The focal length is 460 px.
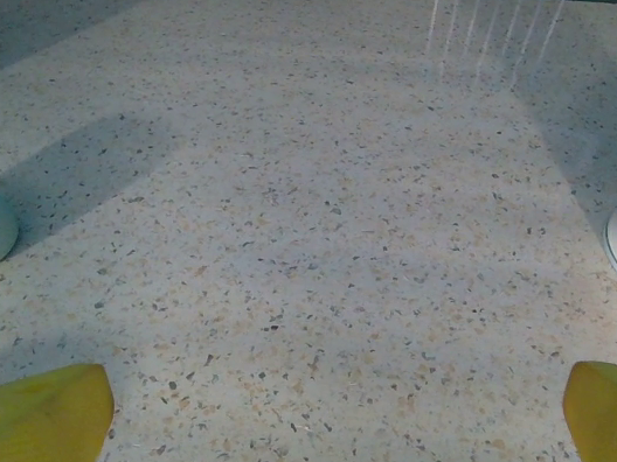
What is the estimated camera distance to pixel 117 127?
274 mm

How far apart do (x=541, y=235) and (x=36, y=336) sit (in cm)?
22.6

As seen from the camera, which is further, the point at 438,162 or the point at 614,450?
the point at 438,162

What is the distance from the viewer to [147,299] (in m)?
0.197

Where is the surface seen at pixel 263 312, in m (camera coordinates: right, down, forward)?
(-0.019, 0.034, 0.192)

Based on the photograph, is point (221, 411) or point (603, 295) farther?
point (603, 295)

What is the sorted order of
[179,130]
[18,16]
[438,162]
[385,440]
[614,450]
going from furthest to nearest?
[18,16], [179,130], [438,162], [385,440], [614,450]

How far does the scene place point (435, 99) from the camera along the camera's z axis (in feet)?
0.949

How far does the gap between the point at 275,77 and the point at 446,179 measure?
0.459ft

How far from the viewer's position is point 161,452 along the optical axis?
15.8cm

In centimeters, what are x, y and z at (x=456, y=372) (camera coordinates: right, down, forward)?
(5.7, 5.4, 17.3)

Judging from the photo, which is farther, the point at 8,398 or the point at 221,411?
the point at 221,411

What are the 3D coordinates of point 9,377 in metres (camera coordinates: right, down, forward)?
(-0.111, 0.055, 0.176)

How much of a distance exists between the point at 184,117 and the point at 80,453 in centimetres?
22.4

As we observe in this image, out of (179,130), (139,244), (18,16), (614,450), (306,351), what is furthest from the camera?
(18,16)

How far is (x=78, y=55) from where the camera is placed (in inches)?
12.94

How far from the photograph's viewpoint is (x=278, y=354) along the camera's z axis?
180mm

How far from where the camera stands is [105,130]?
0.893ft

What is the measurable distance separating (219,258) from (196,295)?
0.069ft

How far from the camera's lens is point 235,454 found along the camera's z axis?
0.516 ft

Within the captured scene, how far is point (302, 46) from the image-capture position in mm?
335

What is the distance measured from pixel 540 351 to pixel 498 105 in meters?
0.170

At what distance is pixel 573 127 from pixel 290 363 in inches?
8.82
